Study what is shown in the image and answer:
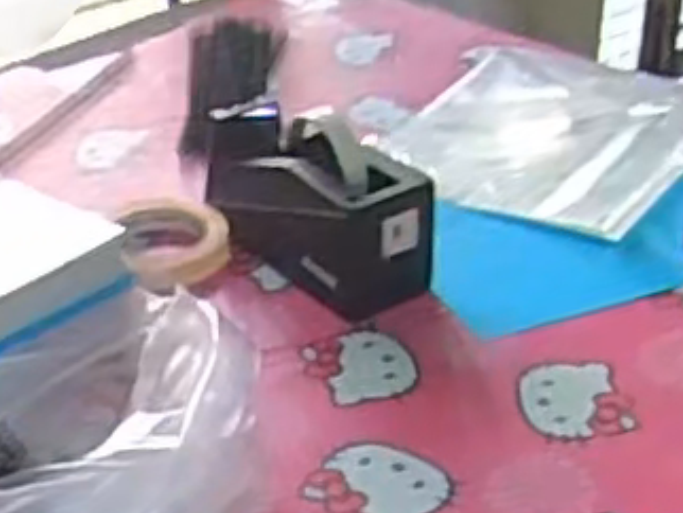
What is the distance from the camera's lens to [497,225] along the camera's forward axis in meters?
1.11

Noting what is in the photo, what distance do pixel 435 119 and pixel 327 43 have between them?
210 mm

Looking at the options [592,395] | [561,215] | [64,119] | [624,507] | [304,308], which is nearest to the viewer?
[624,507]

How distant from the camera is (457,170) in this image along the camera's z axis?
3.856 feet

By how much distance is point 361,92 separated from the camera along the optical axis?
131.5cm

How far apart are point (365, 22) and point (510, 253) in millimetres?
496

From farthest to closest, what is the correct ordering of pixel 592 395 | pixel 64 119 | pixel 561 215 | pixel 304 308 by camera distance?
pixel 64 119 > pixel 561 215 > pixel 304 308 > pixel 592 395

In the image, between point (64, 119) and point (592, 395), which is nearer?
point (592, 395)

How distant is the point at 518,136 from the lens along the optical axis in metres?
1.23

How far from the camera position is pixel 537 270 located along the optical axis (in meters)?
1.05

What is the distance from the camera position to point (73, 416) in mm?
805

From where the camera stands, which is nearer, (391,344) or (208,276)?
(391,344)

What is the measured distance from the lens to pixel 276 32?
56.71 inches

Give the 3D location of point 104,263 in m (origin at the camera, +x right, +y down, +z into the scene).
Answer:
(-0.157, 0.005, 0.875)

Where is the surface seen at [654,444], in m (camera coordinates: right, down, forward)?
(0.195, 0.118, 0.841)

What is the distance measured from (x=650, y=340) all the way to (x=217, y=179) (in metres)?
0.36

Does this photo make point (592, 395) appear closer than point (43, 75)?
Yes

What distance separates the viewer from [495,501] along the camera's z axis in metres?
0.79

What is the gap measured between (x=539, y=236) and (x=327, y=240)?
206 millimetres

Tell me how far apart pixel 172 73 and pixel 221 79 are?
0.189 ft

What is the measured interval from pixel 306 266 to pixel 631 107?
1.552 feet

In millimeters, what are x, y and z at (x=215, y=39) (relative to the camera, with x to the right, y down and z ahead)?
(-134, -230, 1423)

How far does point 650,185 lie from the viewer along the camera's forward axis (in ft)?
3.71
